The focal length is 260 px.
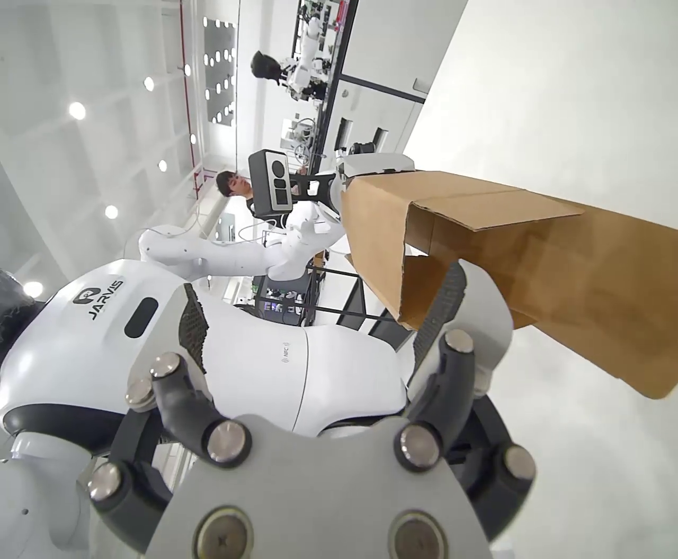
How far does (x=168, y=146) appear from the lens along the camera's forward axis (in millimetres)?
5180

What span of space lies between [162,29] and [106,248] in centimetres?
430.1

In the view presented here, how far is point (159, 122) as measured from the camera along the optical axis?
481.6 cm

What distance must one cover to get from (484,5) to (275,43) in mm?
6210

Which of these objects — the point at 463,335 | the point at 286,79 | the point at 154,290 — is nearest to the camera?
the point at 463,335

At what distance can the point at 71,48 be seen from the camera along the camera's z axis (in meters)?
2.91

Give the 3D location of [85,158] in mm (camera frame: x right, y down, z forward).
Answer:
(-3463, -1614, 3411)

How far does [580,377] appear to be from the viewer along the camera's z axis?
0.682 ft

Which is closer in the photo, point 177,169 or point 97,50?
point 97,50

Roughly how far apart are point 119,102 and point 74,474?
5.56m

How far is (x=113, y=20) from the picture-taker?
3422 mm

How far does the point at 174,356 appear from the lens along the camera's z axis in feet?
0.26

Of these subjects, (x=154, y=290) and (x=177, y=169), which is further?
(x=177, y=169)

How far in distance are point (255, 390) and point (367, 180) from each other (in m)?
0.35

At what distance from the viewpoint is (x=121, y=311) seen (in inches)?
13.41

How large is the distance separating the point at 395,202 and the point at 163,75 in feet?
22.32

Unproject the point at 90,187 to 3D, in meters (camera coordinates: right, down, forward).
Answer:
(-3.490, -1.234, 3.556)

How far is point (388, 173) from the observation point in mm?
203

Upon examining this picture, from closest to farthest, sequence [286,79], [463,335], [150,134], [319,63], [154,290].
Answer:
[463,335] < [154,290] < [319,63] < [286,79] < [150,134]

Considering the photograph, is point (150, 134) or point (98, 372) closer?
point (98, 372)

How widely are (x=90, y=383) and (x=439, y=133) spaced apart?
0.71 metres

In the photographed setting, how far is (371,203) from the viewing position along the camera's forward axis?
171 mm

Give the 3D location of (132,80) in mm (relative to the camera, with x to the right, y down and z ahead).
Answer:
(-3319, -3249, 4035)
